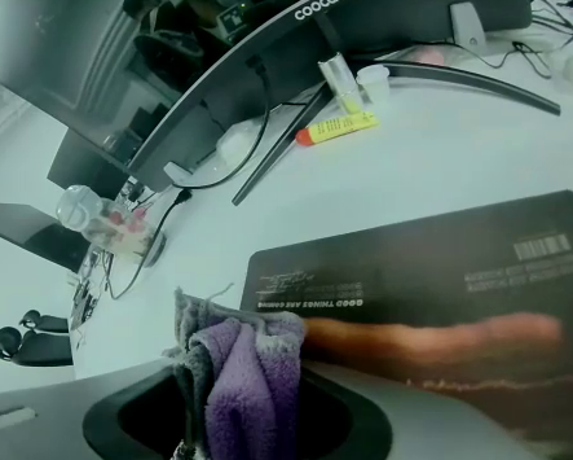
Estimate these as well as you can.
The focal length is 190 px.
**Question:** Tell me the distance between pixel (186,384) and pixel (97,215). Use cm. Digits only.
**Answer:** 28.1

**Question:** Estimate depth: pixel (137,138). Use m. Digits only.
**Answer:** 0.201

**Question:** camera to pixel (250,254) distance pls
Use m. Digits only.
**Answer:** 0.170

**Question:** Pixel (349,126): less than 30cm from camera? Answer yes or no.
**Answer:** yes

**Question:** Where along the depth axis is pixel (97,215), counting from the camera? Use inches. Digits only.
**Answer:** 7.9

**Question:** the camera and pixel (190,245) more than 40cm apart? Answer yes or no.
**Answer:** no

